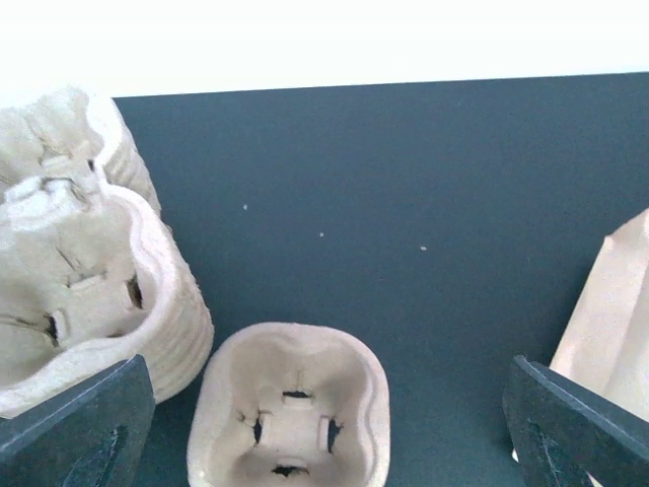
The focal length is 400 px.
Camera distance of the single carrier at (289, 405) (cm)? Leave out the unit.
25.5
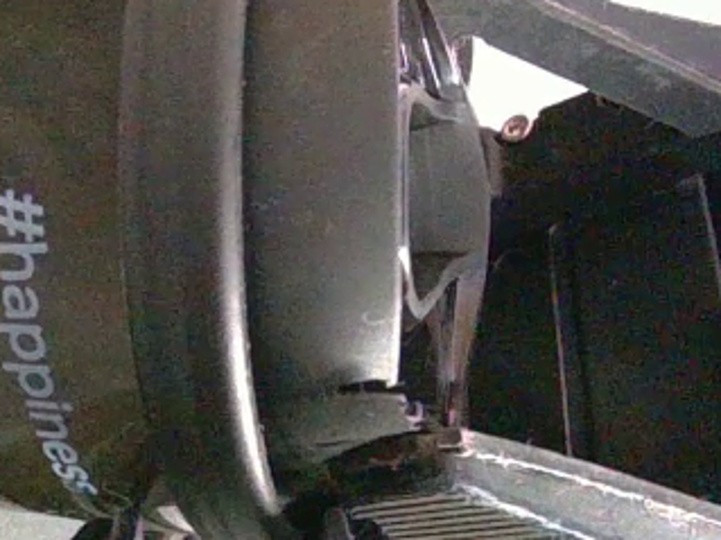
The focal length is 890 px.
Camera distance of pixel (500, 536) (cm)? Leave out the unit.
9.3
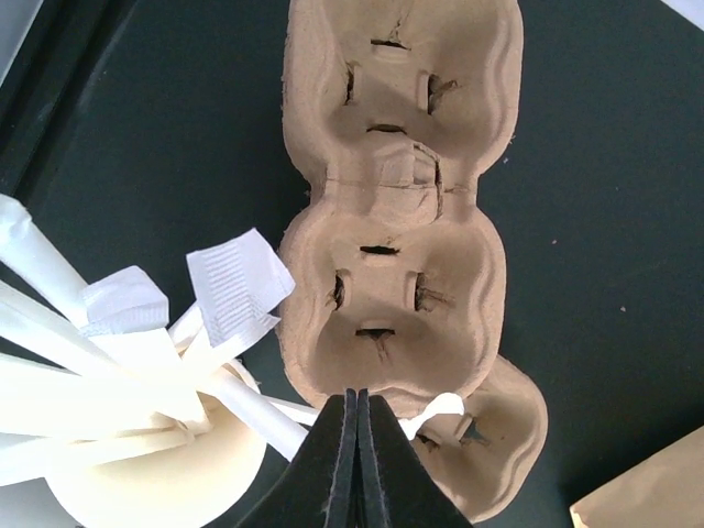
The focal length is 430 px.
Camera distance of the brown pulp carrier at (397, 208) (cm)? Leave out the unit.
19.0
